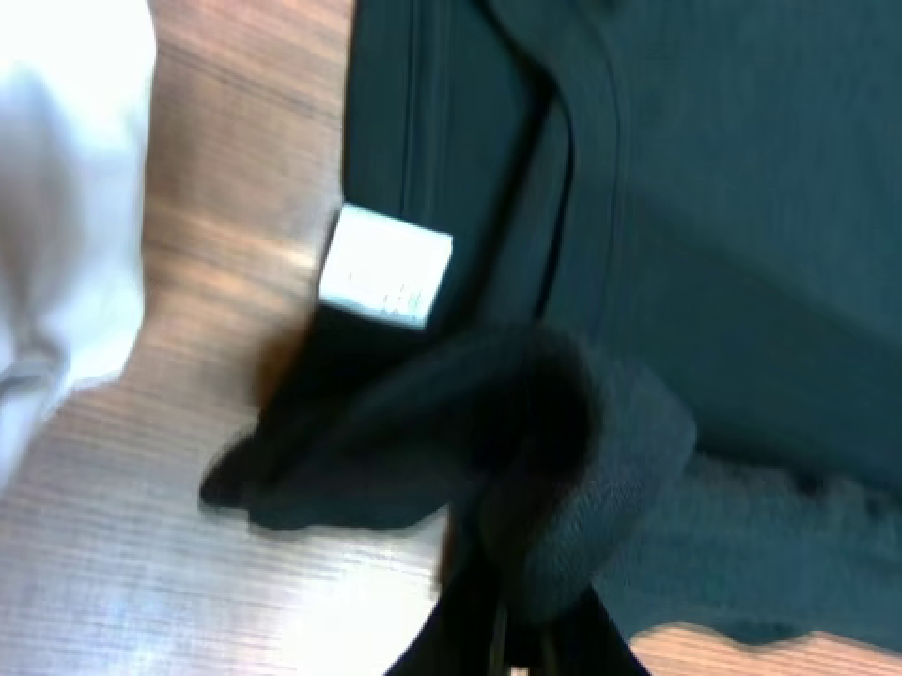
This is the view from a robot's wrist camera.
[request] What's the grasp width for the small white label located at 386,260? Give it in cm.
[reply] 3.3
[request] Ranking the small white label located at 386,260 and the garment located at 778,194 by distance from the camera, which comes out farther?
[reply] garment
